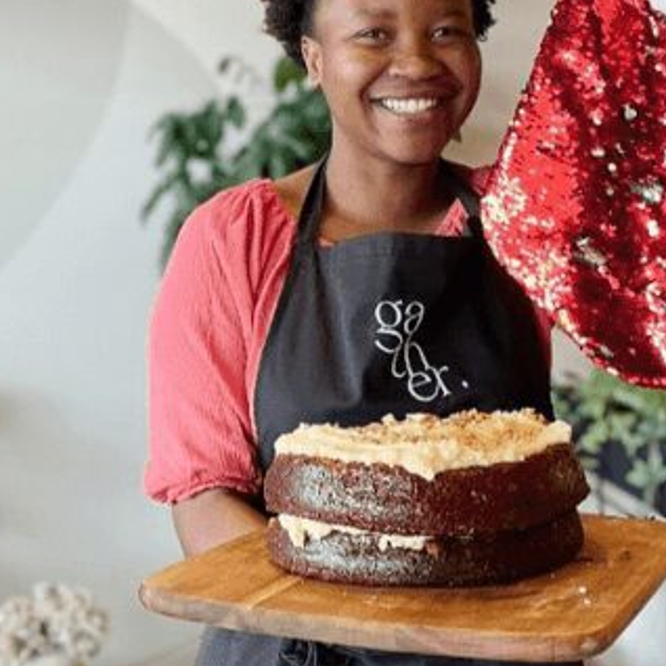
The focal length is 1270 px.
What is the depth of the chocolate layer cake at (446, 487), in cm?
119.1
